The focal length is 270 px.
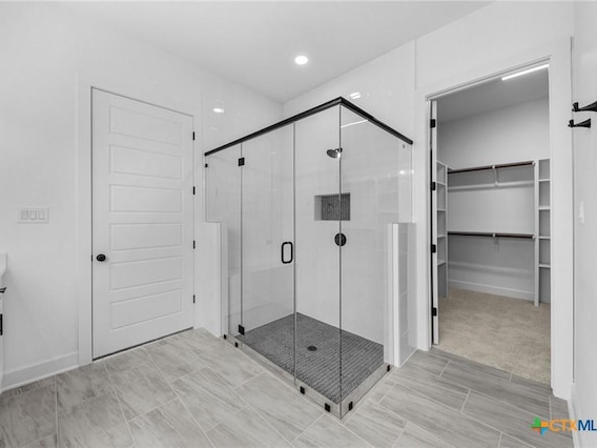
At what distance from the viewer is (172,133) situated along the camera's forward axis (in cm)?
279

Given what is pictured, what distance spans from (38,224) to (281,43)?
271cm

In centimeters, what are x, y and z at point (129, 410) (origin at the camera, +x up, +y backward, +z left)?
(-124, -173, 112)

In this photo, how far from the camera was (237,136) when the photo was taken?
345cm

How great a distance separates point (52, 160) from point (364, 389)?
9.91 feet

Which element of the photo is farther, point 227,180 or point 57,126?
point 227,180

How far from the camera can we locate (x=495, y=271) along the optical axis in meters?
4.63

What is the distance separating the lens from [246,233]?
8.97ft

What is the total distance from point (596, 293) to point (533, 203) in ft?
13.0

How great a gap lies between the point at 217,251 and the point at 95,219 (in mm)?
1133

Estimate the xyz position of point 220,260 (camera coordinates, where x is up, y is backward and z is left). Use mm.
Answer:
(-390, -2868, 853)

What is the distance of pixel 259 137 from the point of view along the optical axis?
2.58 meters

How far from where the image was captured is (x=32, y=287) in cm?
200

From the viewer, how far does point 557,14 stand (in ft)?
6.73

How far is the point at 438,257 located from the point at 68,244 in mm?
4974

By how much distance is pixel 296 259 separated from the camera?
231 centimetres

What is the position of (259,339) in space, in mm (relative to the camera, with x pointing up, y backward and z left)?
(-1119, -2609, 392)

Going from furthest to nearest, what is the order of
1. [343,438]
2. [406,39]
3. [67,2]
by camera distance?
[406,39] → [67,2] → [343,438]

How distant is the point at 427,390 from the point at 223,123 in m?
3.32

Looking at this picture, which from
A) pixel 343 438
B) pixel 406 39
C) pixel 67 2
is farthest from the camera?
pixel 406 39

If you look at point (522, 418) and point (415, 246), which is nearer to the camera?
point (522, 418)

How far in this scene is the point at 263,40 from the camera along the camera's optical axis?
267cm

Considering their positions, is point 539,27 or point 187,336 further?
point 187,336
